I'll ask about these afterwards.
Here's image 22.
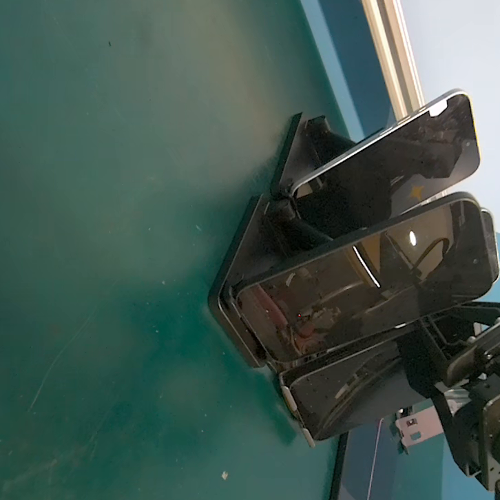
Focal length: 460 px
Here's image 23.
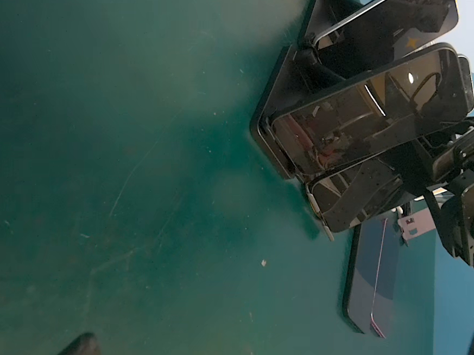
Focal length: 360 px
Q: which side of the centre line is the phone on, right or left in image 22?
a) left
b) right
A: b
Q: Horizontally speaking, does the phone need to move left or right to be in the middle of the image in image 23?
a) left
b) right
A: a
